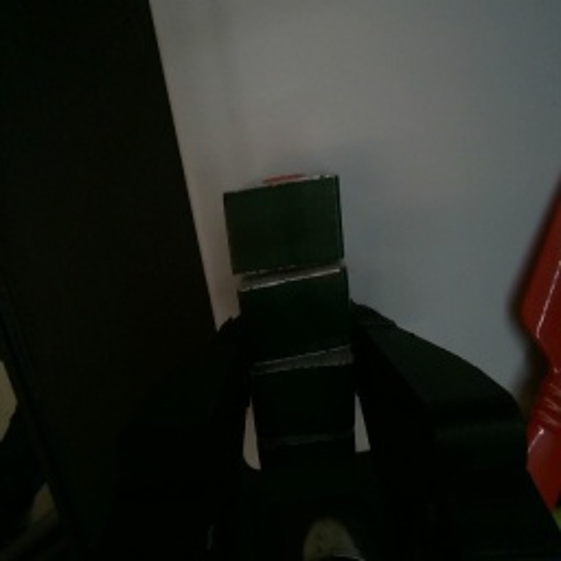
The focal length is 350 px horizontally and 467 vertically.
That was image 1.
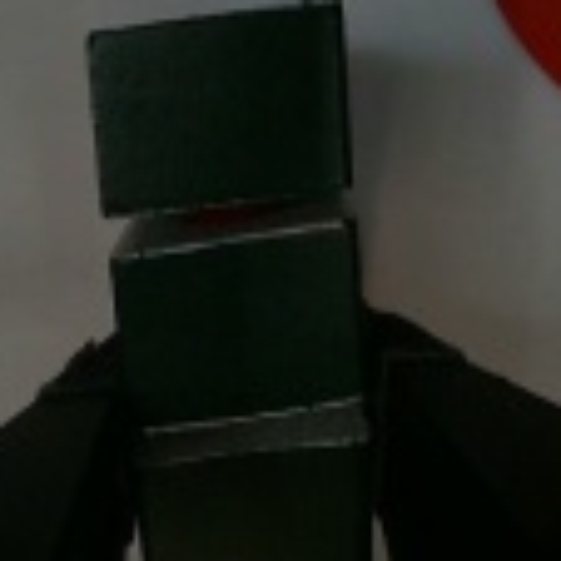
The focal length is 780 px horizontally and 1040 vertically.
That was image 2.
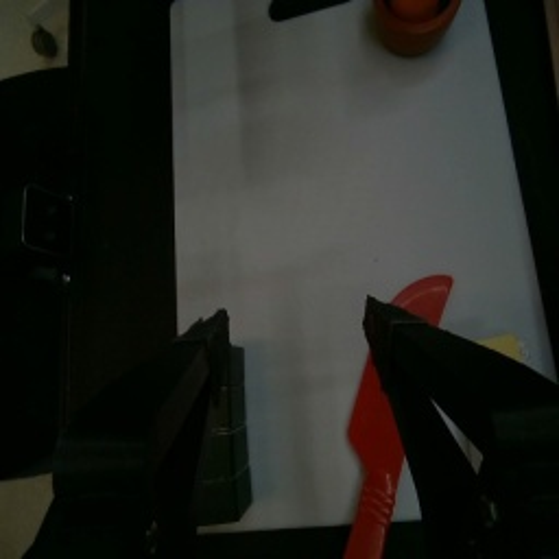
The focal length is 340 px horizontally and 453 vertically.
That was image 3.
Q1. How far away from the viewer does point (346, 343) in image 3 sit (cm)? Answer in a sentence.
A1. The range from the camera to point (346, 343) in image 3 is 26.8 centimetres.

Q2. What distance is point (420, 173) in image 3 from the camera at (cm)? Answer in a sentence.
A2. Along the camera's viewing axis, point (420, 173) in image 3 is 28.5 centimetres out.

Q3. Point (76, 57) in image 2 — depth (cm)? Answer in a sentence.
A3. From where the picture was taken, point (76, 57) in image 2 is about 19.1 centimetres away.

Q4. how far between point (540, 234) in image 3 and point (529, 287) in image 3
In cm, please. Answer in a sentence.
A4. From point (540, 234) in image 3 to point (529, 287) in image 3 it is 3.3 centimetres.

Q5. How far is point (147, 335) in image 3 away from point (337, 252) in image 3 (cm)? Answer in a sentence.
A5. The Euclidean distance from point (147, 335) in image 3 to point (337, 252) in image 3 measures 17.2 centimetres.

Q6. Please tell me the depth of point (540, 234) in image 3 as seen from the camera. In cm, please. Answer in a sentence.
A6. Along the camera's viewing axis, point (540, 234) in image 3 is 26.2 centimetres out.

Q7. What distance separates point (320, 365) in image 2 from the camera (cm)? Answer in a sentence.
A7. The range from the camera to point (320, 365) in image 2 is 11.1 centimetres.

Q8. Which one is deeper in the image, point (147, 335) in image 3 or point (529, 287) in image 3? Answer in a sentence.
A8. Comparing point (147, 335) in image 3 and point (529, 287) in image 3, the more distant object is point (147, 335) in image 3.

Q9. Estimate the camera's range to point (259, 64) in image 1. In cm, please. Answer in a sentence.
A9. The depth of point (259, 64) in image 1 is 15.5 centimetres.

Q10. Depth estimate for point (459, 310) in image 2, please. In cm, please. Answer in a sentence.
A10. Along the camera's viewing axis, point (459, 310) in image 2 is 19.0 centimetres out.

